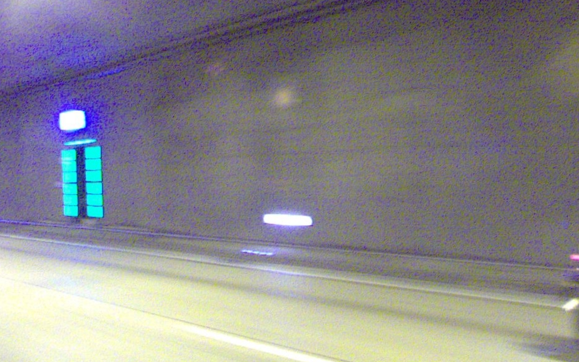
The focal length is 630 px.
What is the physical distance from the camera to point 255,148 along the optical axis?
1422 centimetres

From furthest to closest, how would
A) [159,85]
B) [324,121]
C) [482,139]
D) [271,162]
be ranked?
[159,85], [271,162], [324,121], [482,139]

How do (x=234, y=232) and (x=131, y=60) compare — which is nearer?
(x=234, y=232)

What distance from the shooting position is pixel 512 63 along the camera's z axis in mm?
9315

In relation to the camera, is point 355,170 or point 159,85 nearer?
point 355,170

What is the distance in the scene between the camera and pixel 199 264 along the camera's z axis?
12.2 meters

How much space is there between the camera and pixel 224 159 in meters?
15.1

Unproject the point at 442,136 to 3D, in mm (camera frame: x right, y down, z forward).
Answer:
(2596, -726, 10316)

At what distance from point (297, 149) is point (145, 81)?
6.40m

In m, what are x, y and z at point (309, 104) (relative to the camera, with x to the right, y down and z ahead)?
(0.44, -1.53, 12.84)

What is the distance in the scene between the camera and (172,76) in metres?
16.7

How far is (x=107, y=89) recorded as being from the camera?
19.4 m

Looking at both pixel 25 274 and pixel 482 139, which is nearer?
pixel 482 139

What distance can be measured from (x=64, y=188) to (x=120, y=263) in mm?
10269

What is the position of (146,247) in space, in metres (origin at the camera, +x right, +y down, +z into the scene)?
(-3.38, 1.56, 15.79)

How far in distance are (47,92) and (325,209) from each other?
14.1 m

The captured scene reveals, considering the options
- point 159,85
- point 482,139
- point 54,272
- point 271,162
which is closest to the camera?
point 482,139

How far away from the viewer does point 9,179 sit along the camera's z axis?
26.0 meters

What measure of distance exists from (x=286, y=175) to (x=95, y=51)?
786cm

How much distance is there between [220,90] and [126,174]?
505 centimetres

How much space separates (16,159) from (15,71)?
4474 millimetres

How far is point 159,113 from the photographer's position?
17224 mm

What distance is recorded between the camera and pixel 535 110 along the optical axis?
357 inches
